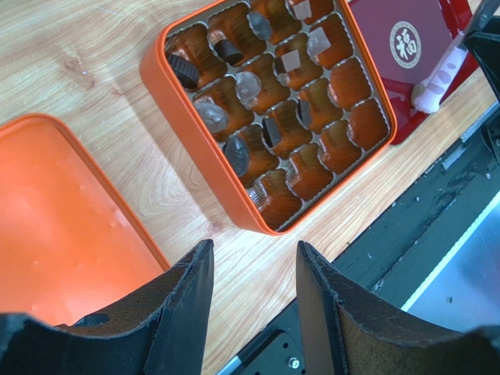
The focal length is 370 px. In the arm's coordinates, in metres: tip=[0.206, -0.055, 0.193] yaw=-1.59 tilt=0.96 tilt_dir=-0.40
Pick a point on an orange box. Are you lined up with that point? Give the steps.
Orange box: pixel (298, 134)
Going straight down, the gripper lands at: (152, 224)
Error right in the image: about 0.123 m
Error up in the image: about 0.082 m
Image right, in the arm's axes = (cos(yaw), sin(yaw)) = (cos(-1.59), sin(-1.59)) = (-0.019, -1.000)
Image up, in the arm's axes = (-sin(yaw), cos(yaw)) = (1.000, -0.019)
Move = error right * image right + error up * image up = 0.123 * (-0.019, -1.000) + 0.082 * (1.000, -0.019) = (0.080, -0.125) m
Goal = tip + move = (0.206, -0.055) + (0.080, -0.125) = (0.286, -0.180) m
Distance to move = sqrt(0.080^2 + (-0.125)^2) = 0.148 m
Lined up (within 0.02 m)? 0.148 >= 0.02, so no
